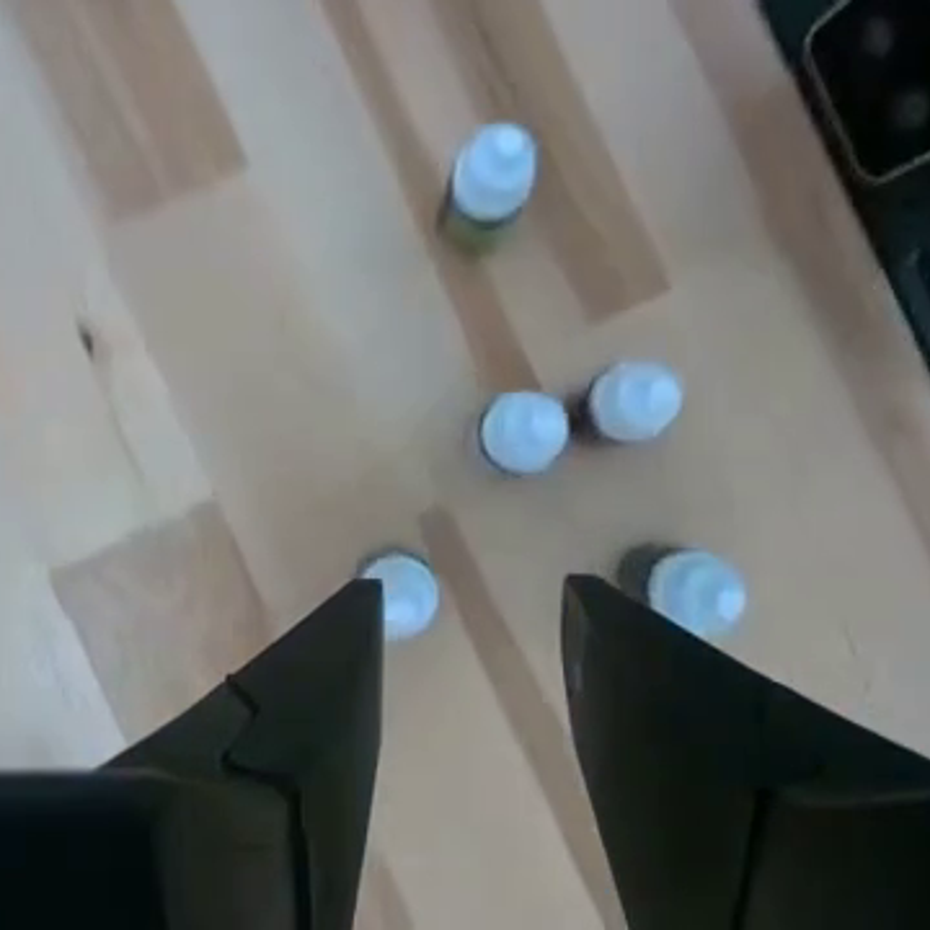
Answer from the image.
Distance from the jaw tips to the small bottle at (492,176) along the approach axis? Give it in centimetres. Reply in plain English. The along-axis distance from the fingertips to the small bottle at (492,176) works out to 9.2 cm.
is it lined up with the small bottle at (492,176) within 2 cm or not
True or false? false
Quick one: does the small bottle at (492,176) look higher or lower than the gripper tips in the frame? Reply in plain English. The small bottle at (492,176) is higher in the frame.
